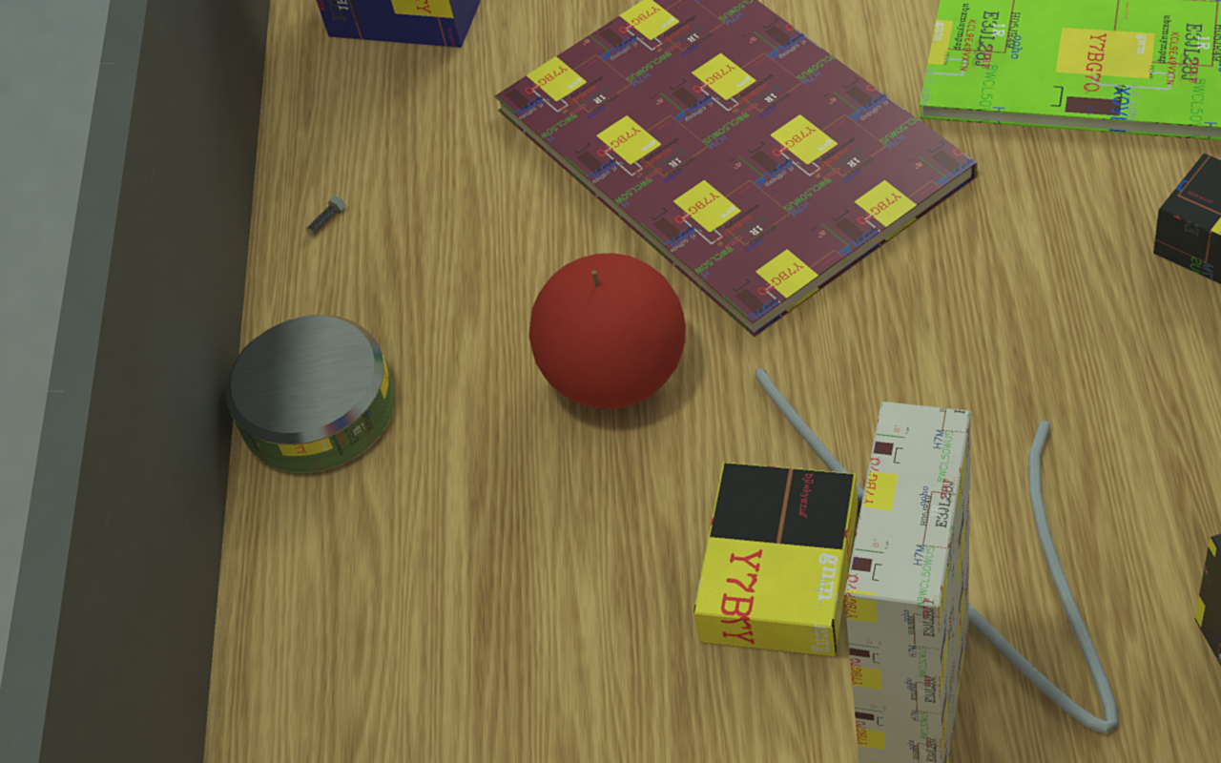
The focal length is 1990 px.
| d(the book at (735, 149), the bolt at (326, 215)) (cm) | 24 |
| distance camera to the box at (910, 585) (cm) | 76 |
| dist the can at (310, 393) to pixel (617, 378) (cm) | 16 |
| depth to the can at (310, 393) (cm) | 104 |
